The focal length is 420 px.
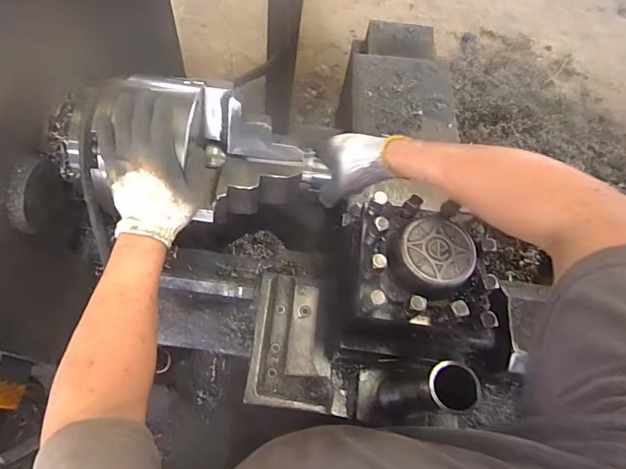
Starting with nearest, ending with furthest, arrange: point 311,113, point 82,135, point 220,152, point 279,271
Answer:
point 82,135 → point 220,152 → point 279,271 → point 311,113

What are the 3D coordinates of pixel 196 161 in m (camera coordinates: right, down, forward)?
(-0.144, -0.090, 0.501)

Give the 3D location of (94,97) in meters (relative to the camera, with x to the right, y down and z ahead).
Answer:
(-0.276, -0.173, 0.504)

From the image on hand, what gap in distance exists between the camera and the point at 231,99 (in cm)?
53.0

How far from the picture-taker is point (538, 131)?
5.467 feet

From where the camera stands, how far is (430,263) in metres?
0.469

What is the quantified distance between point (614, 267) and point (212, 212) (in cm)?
40.8

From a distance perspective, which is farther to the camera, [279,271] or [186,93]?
[279,271]

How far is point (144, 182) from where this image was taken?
1.520 feet

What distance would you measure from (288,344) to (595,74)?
7.919 ft

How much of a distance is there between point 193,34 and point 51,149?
5.598 ft

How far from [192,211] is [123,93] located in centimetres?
16.8

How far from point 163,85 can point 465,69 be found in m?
1.740

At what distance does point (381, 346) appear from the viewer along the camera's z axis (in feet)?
1.844

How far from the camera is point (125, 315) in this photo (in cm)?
40.1

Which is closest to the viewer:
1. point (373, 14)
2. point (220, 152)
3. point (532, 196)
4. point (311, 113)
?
point (532, 196)

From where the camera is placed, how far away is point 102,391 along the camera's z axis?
35.3 centimetres

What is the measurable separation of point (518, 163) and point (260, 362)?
1.389 feet

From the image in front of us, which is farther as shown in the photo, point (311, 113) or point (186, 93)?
point (311, 113)

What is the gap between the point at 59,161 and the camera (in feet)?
1.638

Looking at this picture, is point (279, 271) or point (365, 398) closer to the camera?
point (365, 398)

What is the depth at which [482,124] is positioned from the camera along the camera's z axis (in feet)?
5.543

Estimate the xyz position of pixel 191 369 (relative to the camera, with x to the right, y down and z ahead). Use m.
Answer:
(-0.405, 0.451, 1.355)
